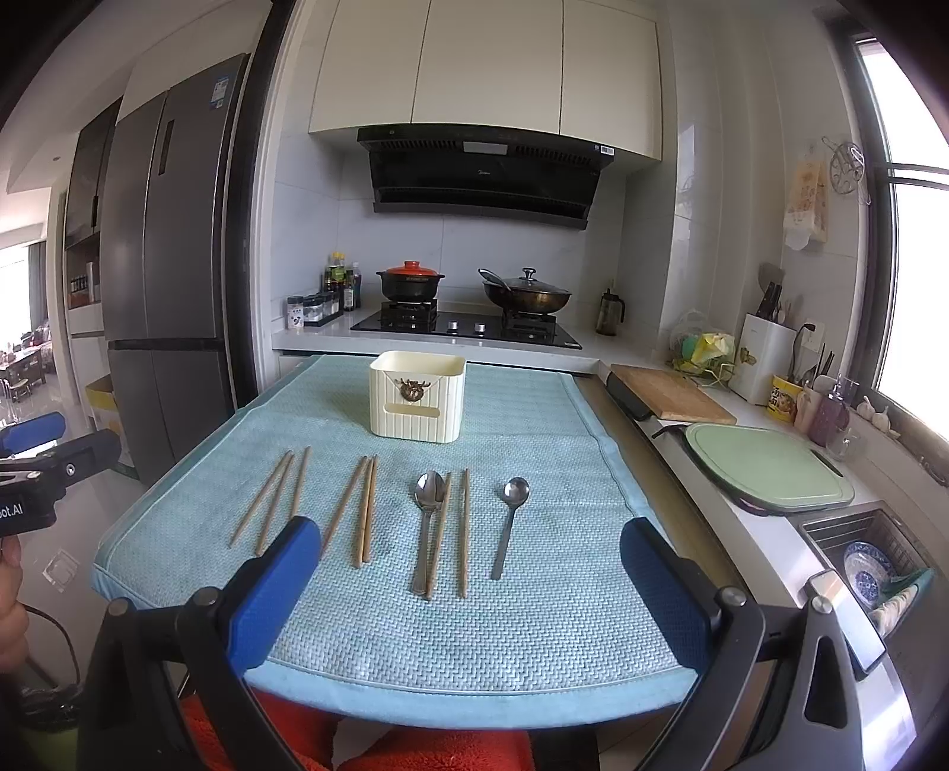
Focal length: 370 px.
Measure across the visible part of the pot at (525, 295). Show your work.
Real size: about 28.4 cm
Opposite edges: (484, 290), (565, 290)
Size in pixels = 565 - 484 = 81 px
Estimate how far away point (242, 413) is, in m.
0.662
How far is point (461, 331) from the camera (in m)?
1.173
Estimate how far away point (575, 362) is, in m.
1.040
